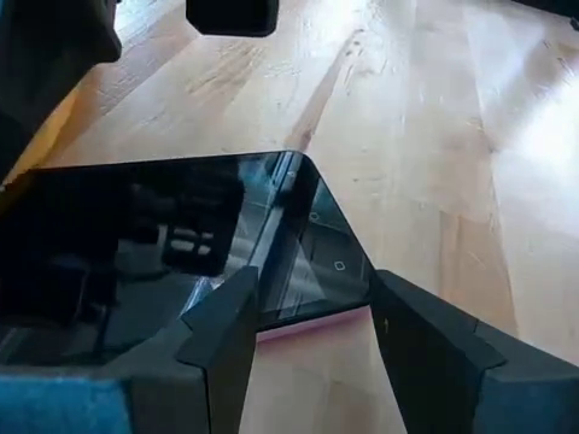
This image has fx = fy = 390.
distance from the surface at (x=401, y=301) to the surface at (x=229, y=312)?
My estimate is 3.8 cm.

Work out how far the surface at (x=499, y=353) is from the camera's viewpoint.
6.3 cm or so.

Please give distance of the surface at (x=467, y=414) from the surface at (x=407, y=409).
About 2.5 cm.

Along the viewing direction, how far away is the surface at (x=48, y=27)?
It's roughly 11.7 cm from the lens.

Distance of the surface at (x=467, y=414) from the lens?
It's 6.4 cm away.

